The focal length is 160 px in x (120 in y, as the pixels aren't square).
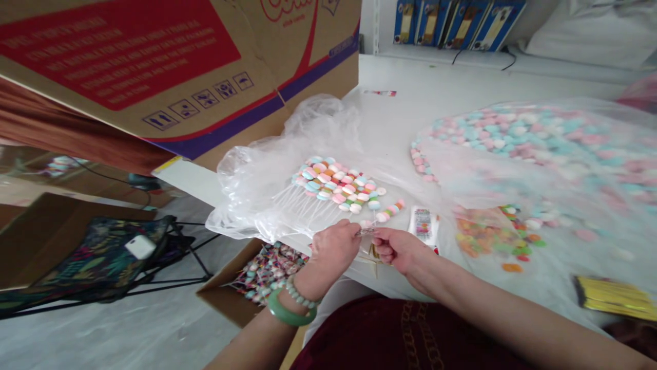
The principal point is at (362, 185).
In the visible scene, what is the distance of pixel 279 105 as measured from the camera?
40.5 cm

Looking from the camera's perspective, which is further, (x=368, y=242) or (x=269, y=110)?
(x=269, y=110)

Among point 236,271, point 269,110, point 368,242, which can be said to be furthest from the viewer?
point 236,271

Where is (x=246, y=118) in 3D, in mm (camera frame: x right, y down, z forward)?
(-254, -194, 360)

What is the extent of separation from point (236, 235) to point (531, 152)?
0.654 metres

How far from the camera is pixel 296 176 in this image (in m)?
0.410

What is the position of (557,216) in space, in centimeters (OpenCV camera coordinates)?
(40.3, 8.7, 34.2)

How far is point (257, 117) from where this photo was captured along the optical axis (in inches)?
14.90

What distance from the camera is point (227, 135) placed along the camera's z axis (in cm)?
35.3

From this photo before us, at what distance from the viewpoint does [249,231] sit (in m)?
0.359

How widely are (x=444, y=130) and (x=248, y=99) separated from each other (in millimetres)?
462

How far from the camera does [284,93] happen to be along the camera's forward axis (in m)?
0.402

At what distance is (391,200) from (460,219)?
15.5 centimetres

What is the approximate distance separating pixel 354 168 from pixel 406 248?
255 mm

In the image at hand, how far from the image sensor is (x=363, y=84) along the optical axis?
3.048 ft

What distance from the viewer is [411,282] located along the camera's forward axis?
0.232 meters

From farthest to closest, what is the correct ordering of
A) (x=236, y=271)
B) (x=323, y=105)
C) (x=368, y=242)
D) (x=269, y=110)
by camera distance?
(x=236, y=271)
(x=323, y=105)
(x=269, y=110)
(x=368, y=242)

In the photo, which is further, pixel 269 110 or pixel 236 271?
pixel 236 271

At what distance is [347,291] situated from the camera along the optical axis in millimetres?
386

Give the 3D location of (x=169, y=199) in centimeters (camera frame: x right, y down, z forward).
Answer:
(-126.4, 12.7, 107.8)

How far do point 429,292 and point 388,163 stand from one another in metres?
0.329

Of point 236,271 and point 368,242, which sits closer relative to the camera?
point 368,242

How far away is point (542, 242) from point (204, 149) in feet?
2.366
